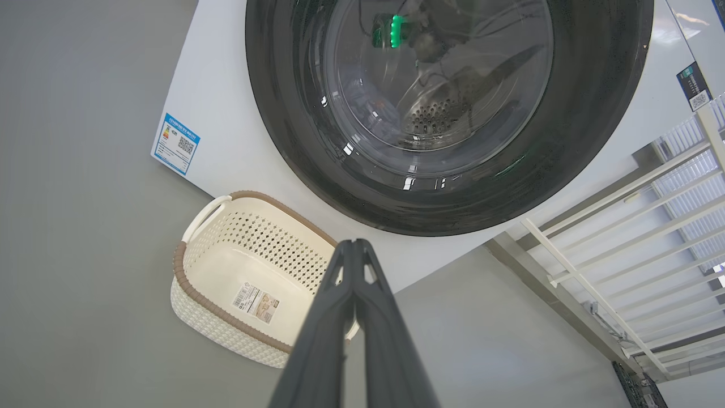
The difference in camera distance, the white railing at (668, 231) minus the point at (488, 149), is 69.0 centimeters.
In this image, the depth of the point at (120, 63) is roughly 56.6 centimeters.
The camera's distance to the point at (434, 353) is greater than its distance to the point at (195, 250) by 31.0 centimeters.
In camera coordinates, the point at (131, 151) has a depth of 48.9 centimeters.
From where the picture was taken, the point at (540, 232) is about 131.1 centimeters away.
